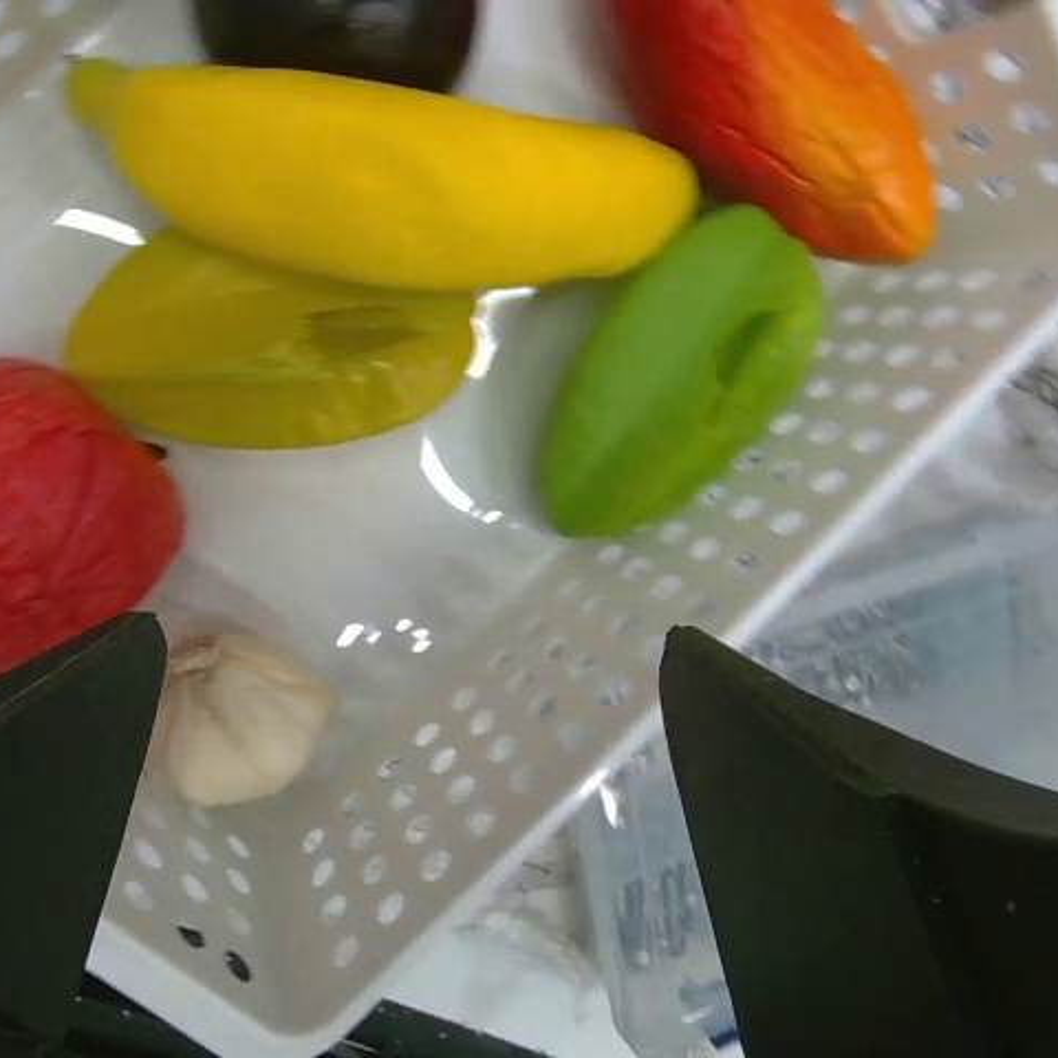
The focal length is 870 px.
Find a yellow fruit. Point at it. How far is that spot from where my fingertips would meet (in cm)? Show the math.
Where the fingertips would meet: at (402, 648), depth ≈ 14.9 cm
Yellow fruit: at (362, 181), depth ≈ 16.6 cm
Forward = object depth - fingertip depth = 16.6 - 14.9 = 1.7 cm
Right of the fingertips ≈ -0.9 cm
Down from the fingertips ≈ -8.8 cm
Total distance = √(forward² + right² + down²) = √(1.7² + (-0.9)² + (-8.8)²) = 9.0 cm
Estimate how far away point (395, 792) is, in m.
0.236
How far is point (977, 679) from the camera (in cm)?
32.7
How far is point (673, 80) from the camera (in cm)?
21.1
